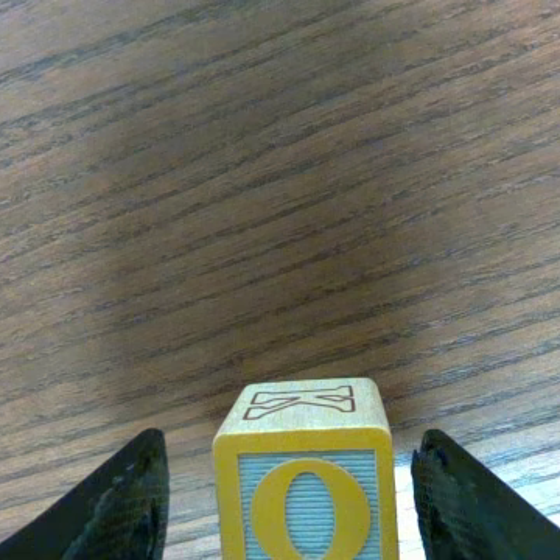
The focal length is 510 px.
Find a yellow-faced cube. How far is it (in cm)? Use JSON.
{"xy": [302, 441], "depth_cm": 8.1}
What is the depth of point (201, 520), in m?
0.116
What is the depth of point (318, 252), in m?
0.110
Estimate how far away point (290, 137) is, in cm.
10.9
